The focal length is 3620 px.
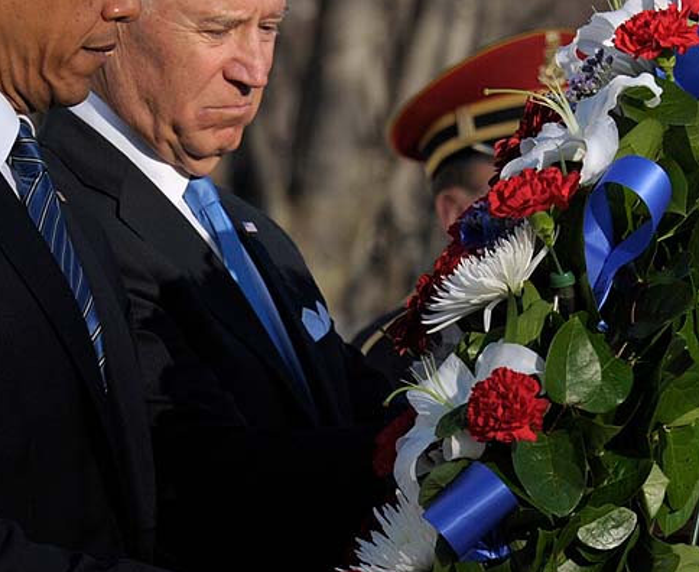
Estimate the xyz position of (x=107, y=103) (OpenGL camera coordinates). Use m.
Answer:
(-0.44, 0.33, -6.58)

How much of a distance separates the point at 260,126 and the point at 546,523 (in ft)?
45.8

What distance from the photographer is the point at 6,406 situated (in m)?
4.64

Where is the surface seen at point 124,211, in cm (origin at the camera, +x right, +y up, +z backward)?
(-39, 13, -628)

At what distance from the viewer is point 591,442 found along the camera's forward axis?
4302 millimetres

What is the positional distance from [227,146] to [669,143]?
7.06ft

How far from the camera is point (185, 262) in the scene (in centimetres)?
627

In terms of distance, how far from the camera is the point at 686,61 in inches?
183

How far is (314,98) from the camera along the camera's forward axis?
18.5 meters

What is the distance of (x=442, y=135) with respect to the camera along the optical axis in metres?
9.08

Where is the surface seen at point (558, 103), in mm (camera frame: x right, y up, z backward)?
(271, 238, -4709)

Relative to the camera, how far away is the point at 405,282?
80.2ft

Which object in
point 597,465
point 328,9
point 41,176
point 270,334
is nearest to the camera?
point 597,465

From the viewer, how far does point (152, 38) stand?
6462 mm

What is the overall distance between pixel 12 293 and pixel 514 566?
2.66 ft

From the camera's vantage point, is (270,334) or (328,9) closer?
(270,334)

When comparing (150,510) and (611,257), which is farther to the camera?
(150,510)

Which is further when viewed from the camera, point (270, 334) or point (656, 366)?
point (270, 334)

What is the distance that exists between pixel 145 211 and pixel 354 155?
1205 centimetres

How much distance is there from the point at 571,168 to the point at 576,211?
119 mm

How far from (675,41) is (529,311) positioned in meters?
0.49

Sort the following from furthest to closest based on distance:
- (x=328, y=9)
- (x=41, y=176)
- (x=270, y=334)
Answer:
(x=328, y=9)
(x=270, y=334)
(x=41, y=176)

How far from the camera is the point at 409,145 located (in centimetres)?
948
